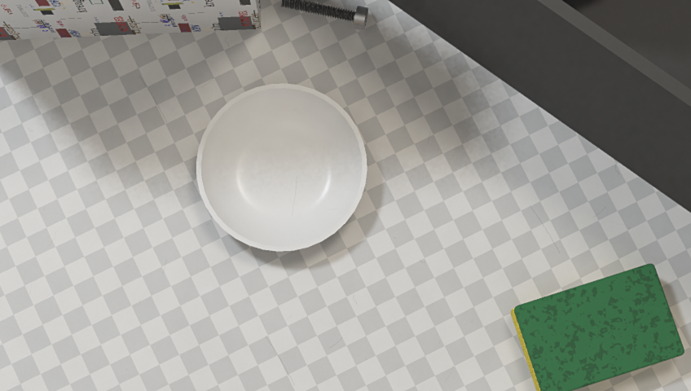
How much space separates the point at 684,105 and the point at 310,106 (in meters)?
0.253

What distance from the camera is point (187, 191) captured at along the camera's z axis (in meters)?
0.901

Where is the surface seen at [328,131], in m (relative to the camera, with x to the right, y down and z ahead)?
(-0.011, -0.041, 0.899)

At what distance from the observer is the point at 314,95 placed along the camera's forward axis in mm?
889

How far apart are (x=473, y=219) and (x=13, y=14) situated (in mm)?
312

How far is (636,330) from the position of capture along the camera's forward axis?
0.862 meters

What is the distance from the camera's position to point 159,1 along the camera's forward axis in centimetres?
85.1

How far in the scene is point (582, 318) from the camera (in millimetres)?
863

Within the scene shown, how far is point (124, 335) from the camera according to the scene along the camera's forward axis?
2.906ft

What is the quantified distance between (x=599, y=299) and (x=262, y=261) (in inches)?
8.26

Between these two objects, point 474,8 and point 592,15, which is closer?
point 474,8

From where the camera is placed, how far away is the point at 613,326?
0.862 meters

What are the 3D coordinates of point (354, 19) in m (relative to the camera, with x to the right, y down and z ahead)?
(0.005, -0.112, 0.905)

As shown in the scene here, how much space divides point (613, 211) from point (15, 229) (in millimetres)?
378

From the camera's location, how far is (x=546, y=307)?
0.864 metres

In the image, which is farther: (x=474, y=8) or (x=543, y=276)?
(x=543, y=276)

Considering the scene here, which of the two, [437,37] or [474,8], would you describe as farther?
[437,37]

